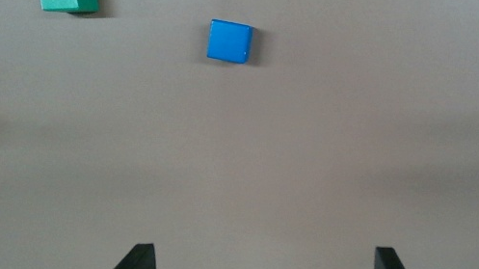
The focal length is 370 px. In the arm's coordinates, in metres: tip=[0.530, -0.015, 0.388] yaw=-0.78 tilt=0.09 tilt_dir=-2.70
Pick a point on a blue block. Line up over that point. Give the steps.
Blue block: at (229, 41)
Where the gripper would land: (291, 108)
Offset right in the image ≈ -0.077 m
Offset up in the image ≈ 0.096 m
Image right, in the arm's axes = (cos(yaw), sin(yaw)) = (cos(-0.78), sin(-0.78)) = (0.711, -0.703)
Image up, in the arm's axes = (-sin(yaw), cos(yaw)) = (0.703, 0.711)
Move = offset right * image right + offset up * image up = -0.077 * (0.711, -0.703) + 0.096 * (0.703, 0.711) = (0.013, 0.122) m
Goal = tip + move = (0.530, -0.015) + (0.013, 0.122) = (0.543, 0.107) m
Length of the move = sqrt(0.013^2 + 0.122^2) = 0.123 m
Lined up before moving (within 0.02 m)? 0.123 >= 0.02, so no
